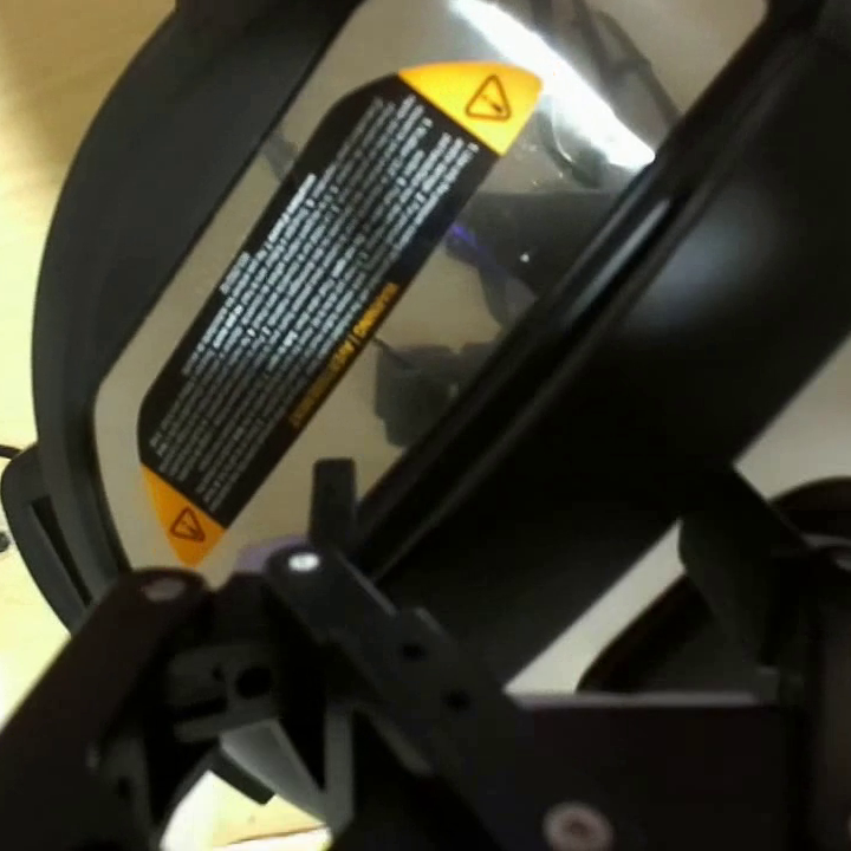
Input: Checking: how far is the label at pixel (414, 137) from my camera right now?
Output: 18.1 cm from the camera.
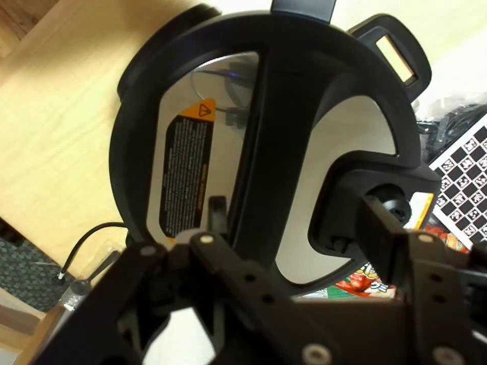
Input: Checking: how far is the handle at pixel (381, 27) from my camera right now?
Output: 28.9 cm from the camera.
